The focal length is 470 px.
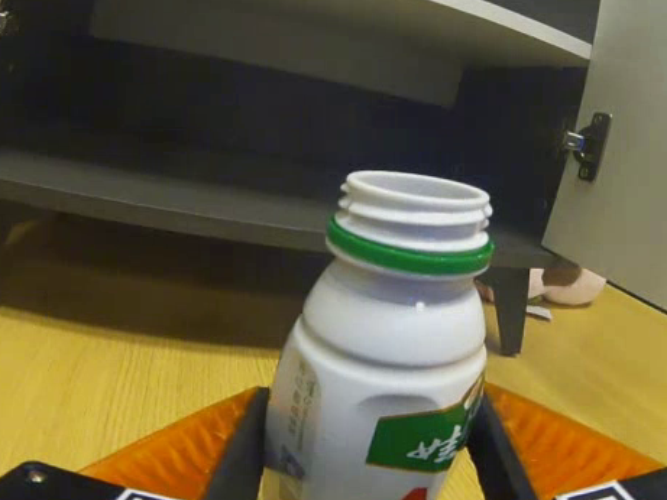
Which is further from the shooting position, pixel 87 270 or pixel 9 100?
pixel 87 270

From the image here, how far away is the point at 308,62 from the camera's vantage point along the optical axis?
0.489 metres

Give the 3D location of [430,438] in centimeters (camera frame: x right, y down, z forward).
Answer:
(2.1, 5.0, 9.8)

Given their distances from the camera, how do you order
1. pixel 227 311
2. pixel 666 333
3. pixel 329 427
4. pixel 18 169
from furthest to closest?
1. pixel 666 333
2. pixel 227 311
3. pixel 18 169
4. pixel 329 427

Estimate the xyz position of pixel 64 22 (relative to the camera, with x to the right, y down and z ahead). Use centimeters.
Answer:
(-26.9, -23.2, 34.1)

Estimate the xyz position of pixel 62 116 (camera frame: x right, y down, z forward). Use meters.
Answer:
(-0.309, -0.154, 0.438)

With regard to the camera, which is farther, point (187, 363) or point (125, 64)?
point (125, 64)

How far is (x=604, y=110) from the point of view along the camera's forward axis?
0.300 meters

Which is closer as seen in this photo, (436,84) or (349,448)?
(349,448)

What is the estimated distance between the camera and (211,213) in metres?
0.289

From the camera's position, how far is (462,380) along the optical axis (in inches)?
3.86

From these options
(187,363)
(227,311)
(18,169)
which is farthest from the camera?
(227,311)

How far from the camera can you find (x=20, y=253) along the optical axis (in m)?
0.360

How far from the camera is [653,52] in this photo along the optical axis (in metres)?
0.248

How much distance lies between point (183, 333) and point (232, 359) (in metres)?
0.046

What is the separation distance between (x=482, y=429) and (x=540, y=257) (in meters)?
0.257

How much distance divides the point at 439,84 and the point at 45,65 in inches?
17.68

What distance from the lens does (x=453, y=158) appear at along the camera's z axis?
1.724 feet

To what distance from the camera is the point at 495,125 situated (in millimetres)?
446

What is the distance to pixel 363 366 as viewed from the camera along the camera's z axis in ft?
0.313

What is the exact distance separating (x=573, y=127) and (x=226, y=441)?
0.358 metres

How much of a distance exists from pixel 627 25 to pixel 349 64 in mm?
318

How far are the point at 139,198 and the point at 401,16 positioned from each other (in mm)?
260
